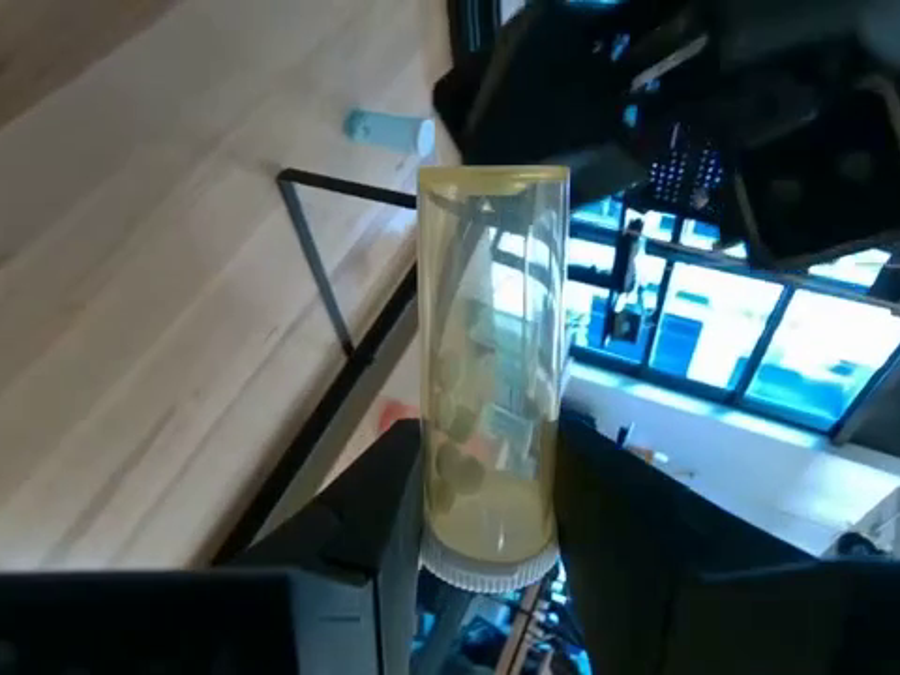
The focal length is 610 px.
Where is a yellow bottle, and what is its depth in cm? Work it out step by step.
Location: (490, 357)
Opposite edges: (494, 167), (494, 593)
Apparent size = 593 − 167 = 426 px
Actual size ≈ 6.8 cm
Distance = focal length × actual size / apparent size = 610 × 6.8 / 426 = 9.7 cm
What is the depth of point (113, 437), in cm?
33.4
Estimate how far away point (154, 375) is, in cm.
34.8
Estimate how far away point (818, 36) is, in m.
0.137
